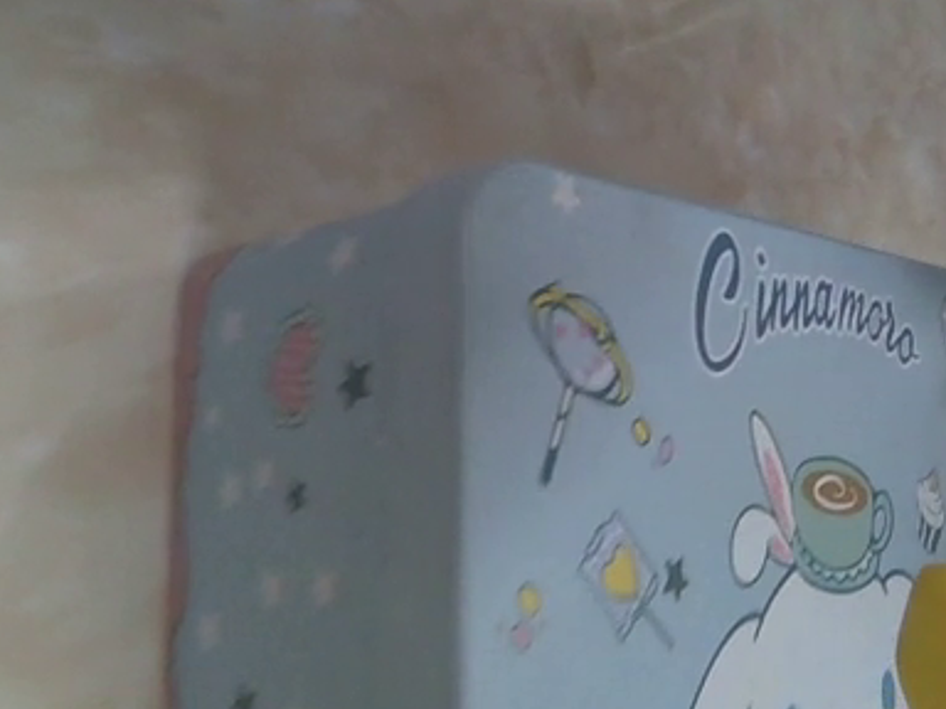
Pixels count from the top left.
What's the fingertip-to-target distance if the target is the pale-blue cartoon-printed rectangular tin box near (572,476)?
a. 3.8cm b. 17.7cm c. 8.2cm d. 1.8cm
Answer: a
